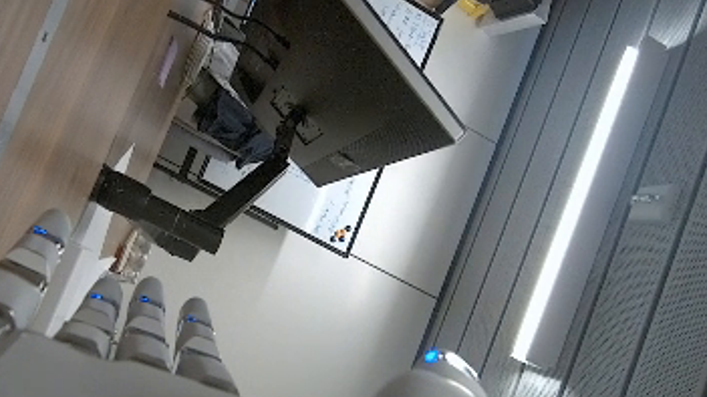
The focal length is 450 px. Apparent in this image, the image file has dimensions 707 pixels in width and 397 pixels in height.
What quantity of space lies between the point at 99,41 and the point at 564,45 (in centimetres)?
280.8

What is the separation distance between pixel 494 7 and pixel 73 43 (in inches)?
105.75

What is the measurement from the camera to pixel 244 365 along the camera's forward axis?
2199 mm

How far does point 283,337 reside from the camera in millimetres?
2296

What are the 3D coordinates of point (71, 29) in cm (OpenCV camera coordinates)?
(-17.8, -10.1, 26.0)

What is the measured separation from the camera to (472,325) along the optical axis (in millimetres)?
2316

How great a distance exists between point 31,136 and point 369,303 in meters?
2.330

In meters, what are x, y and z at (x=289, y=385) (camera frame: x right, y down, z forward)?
(-0.340, 0.918, 2.281)

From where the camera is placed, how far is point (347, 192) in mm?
2241

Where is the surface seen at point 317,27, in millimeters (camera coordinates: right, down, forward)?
(-66, -248, 748)

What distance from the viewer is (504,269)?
2337 mm

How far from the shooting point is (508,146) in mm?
2761

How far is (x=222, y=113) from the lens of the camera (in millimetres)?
1520

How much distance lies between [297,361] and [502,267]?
107.7 centimetres

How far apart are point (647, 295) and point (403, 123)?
1.317 metres

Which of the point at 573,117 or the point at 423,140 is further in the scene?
the point at 573,117

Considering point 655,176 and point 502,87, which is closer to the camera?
point 655,176

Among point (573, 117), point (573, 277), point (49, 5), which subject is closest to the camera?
point (49, 5)

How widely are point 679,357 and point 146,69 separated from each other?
5.377 ft

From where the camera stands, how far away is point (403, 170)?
2640 mm

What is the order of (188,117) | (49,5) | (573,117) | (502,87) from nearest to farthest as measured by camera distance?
(49,5) → (188,117) → (573,117) → (502,87)

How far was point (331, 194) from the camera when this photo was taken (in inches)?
86.52

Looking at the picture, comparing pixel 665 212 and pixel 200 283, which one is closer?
pixel 665 212
